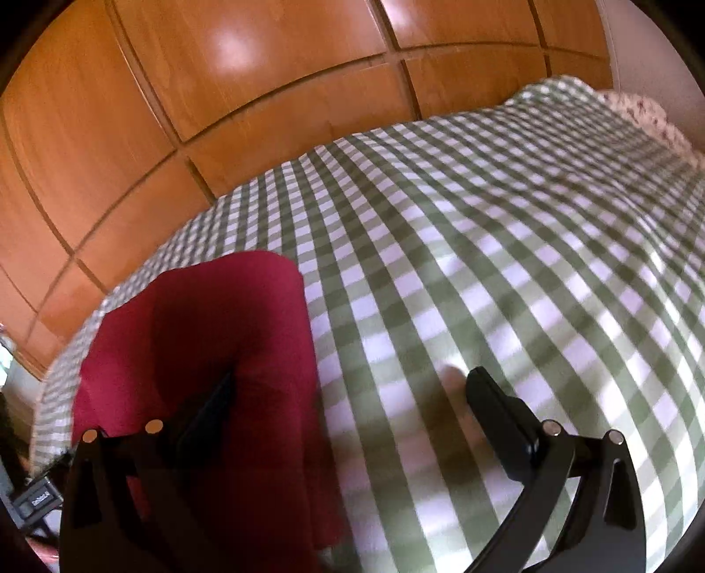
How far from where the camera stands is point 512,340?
0.104 metres

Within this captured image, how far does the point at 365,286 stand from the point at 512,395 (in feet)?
0.326

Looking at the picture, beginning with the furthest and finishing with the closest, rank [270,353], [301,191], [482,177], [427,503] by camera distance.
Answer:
[301,191]
[482,177]
[270,353]
[427,503]

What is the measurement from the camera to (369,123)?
37.6 cm

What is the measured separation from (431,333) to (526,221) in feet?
0.352

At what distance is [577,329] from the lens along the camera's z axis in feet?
0.310

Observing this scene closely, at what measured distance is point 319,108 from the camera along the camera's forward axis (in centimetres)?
34.6

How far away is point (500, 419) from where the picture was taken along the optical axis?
7.2cm

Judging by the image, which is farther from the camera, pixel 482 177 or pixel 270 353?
pixel 482 177

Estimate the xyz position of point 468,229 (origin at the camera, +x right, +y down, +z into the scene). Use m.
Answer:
(0.077, -0.042, 0.156)

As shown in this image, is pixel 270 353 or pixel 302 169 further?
pixel 302 169

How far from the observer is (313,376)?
12.4 cm

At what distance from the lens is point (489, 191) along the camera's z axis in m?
0.181

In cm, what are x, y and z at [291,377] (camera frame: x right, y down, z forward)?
(-2.4, 3.4, 10.8)

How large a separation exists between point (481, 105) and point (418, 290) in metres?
0.463

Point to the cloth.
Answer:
(198, 335)

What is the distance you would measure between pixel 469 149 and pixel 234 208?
0.990 feet

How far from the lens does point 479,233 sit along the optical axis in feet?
0.488
